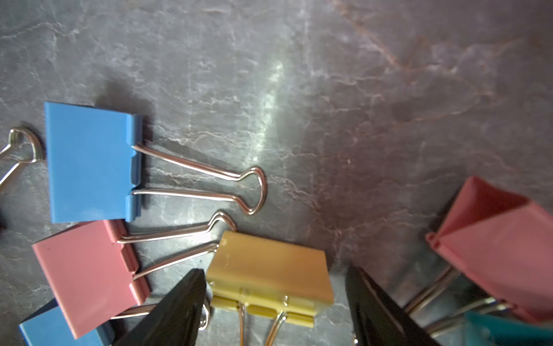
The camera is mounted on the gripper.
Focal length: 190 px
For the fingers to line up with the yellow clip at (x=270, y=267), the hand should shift 0.002 metres to the left.
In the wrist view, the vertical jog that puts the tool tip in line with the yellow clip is 0.016 metres up.
